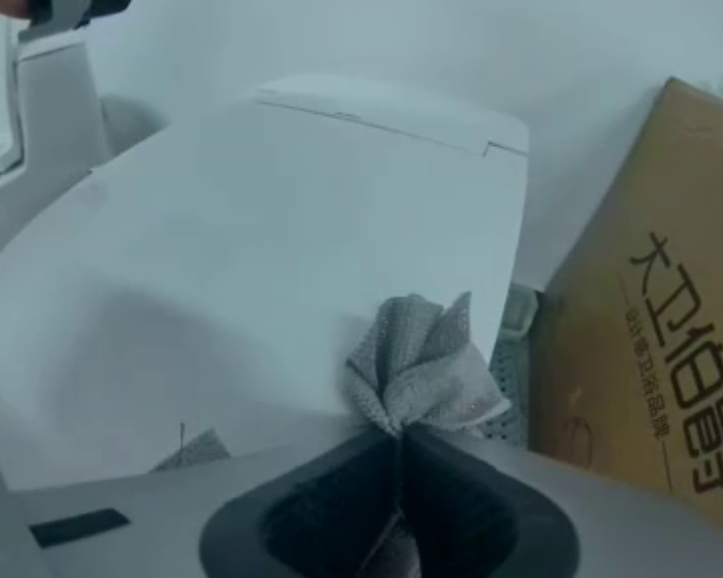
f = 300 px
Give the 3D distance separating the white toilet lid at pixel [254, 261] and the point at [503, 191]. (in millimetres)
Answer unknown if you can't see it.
216
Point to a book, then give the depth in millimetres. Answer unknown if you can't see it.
unknown
